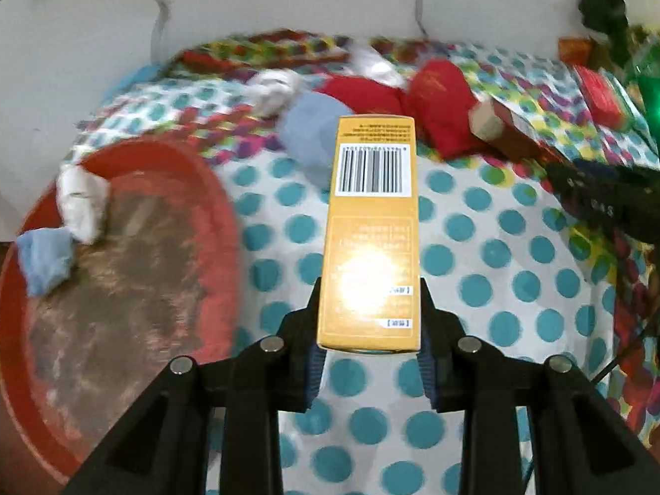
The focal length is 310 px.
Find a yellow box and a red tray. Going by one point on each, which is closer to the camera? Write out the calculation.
Yellow box: at (370, 261), depth ≈ 8.8 cm
Red tray: at (163, 182), depth ≈ 24.8 cm
Depths: 8.8 < 24.8
Closer: yellow box
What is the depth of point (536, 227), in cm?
22.2
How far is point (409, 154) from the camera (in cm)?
10.5
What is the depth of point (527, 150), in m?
0.249
